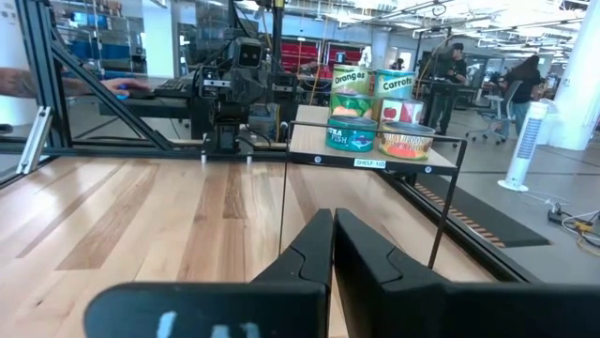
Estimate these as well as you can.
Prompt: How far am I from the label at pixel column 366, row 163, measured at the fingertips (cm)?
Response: 24.9

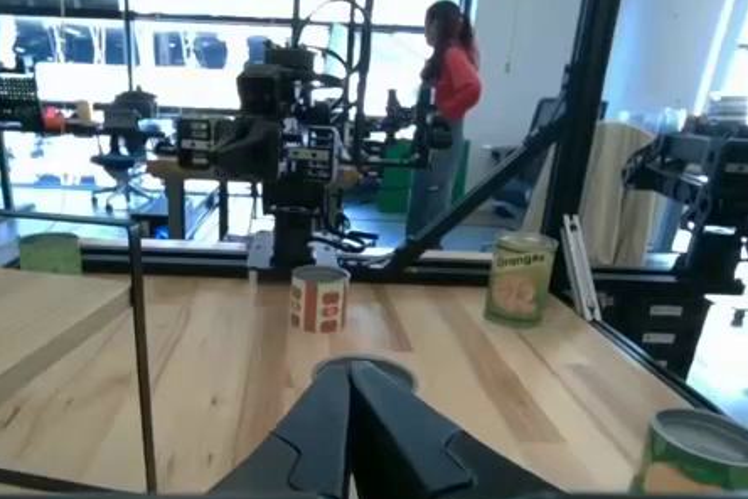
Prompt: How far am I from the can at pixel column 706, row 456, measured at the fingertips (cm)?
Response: 31.8

